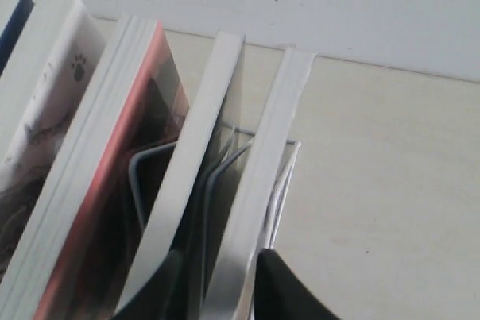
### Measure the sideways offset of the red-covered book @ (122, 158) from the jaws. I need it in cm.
left: 4.2 cm

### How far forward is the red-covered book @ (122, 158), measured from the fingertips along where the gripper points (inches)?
2.2 in

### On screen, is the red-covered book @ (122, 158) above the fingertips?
yes

